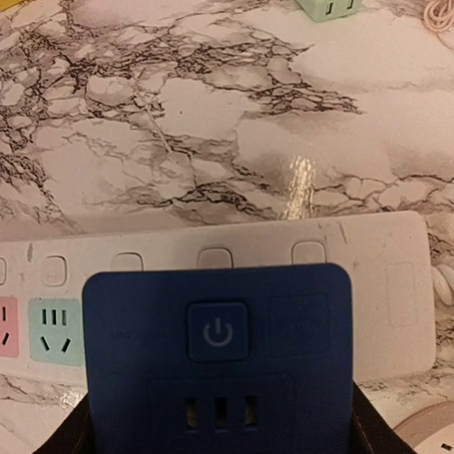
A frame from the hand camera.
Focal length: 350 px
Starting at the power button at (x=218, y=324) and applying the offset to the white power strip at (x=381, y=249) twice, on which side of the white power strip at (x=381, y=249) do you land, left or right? Right.
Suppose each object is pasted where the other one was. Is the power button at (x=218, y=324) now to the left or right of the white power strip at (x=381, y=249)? Right.
